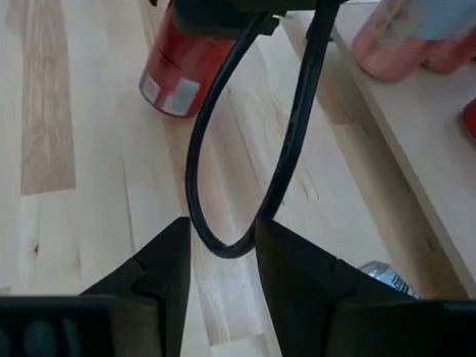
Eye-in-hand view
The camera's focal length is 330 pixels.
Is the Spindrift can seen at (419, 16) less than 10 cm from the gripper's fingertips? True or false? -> false
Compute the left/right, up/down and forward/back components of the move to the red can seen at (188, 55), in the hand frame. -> 1.5 cm left, 5.3 cm up, 16.2 cm forward
